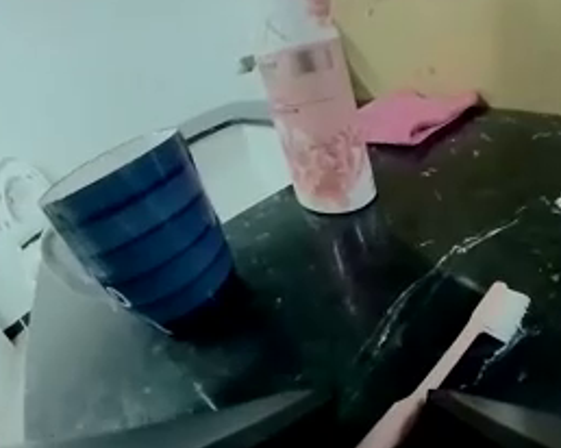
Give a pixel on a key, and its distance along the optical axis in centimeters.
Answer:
I can't answer that: there isn't a key in the photo.
Which is closer to where the photo was taken from, pixel <362, 233> or the cup at pixel <146, 233>?
Answer:
The cup at pixel <146, 233>.
